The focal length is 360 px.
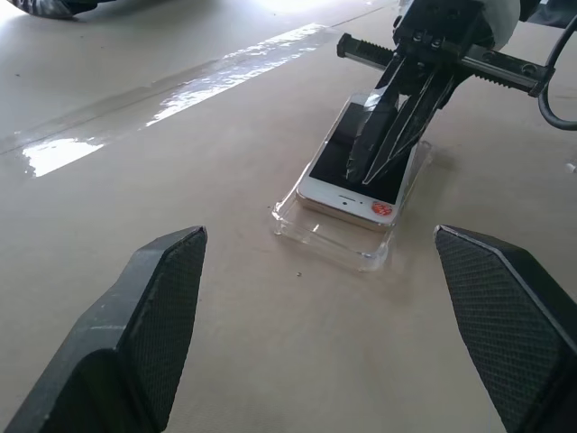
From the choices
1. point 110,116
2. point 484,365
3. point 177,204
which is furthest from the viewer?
point 110,116

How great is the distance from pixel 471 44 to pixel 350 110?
0.263 ft

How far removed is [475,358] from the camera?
81mm

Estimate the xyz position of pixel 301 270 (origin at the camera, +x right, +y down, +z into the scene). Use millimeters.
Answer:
(6, 25, 170)

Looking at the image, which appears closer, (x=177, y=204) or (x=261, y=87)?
(x=177, y=204)

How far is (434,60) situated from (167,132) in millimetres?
172

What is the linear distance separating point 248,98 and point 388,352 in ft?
0.73

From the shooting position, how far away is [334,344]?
0.470 feet

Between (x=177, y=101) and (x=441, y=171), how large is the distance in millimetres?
200

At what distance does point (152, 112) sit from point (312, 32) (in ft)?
0.75

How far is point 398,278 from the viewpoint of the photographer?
0.558ft

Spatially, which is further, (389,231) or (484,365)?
(389,231)

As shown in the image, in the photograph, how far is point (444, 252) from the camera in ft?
0.32

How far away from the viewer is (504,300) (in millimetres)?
70

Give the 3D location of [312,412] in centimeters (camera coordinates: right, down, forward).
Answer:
(0.8, 6.8, 12.2)

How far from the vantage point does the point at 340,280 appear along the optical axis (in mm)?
167

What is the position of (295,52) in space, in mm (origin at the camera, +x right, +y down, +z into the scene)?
(6, -166, 358)

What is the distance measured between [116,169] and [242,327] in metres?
0.13

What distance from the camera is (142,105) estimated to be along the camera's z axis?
26.6 cm

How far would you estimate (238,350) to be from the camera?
13.8 cm

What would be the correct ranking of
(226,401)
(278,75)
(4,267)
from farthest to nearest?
(278,75) → (4,267) → (226,401)

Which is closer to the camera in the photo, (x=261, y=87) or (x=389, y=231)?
(x=389, y=231)

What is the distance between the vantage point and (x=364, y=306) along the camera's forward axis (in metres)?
0.16
